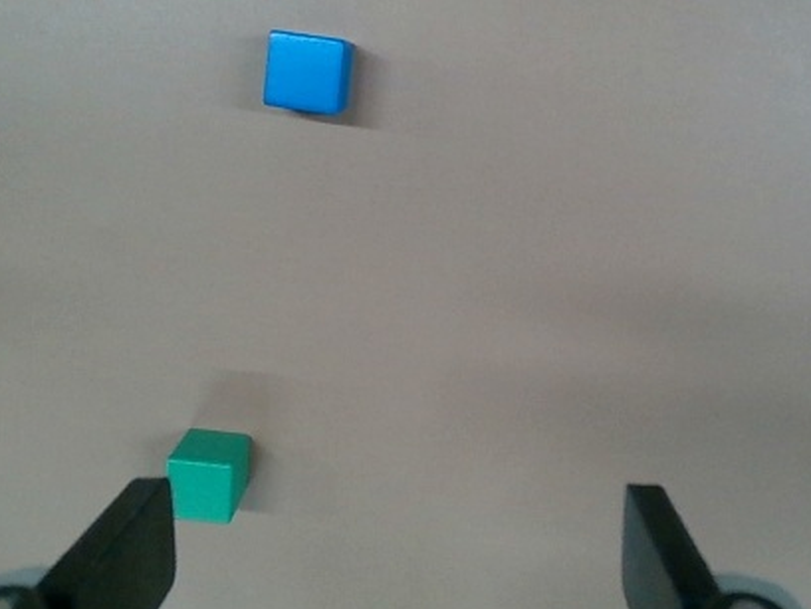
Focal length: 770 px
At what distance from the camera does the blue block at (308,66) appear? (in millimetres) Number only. 509
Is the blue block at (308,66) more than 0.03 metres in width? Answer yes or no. yes
